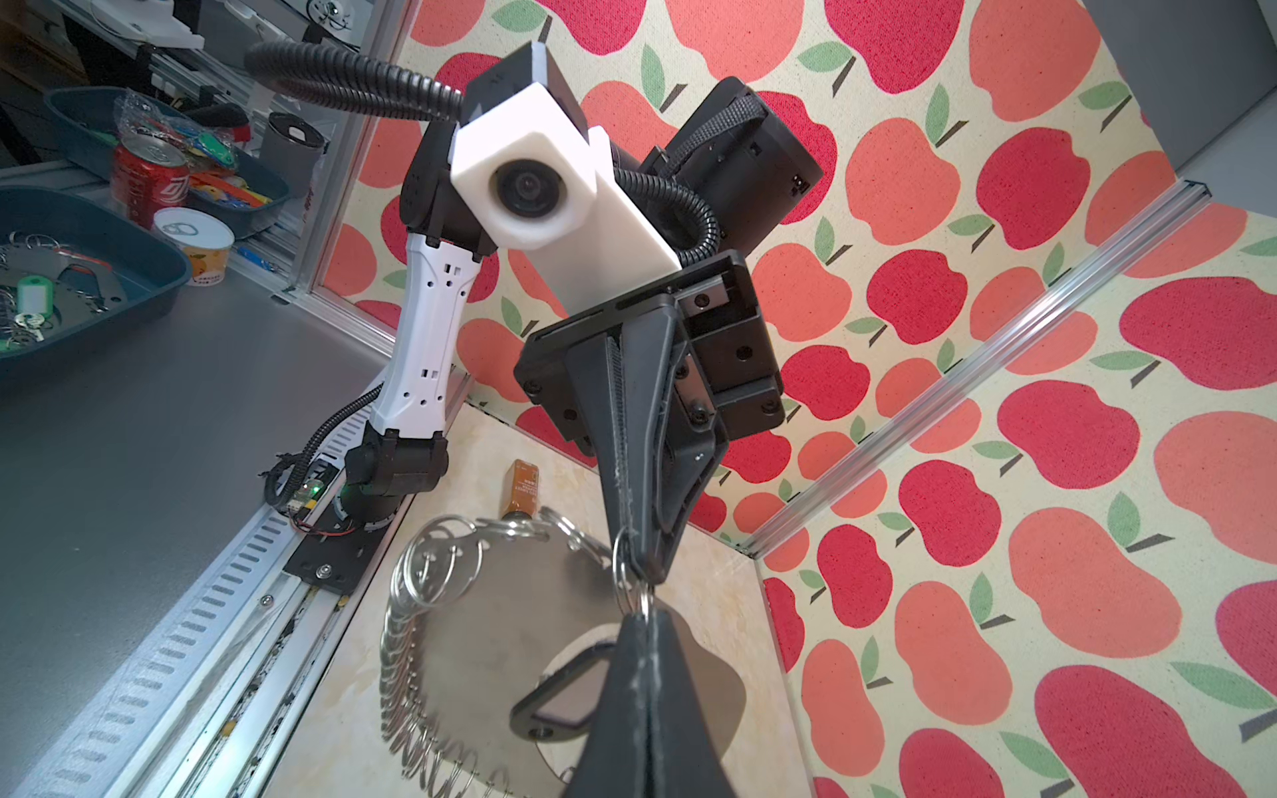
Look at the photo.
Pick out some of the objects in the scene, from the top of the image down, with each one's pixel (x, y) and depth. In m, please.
- red soda can: [150, 175], 0.554 m
- brown cylindrical battery: [520, 491], 0.668 m

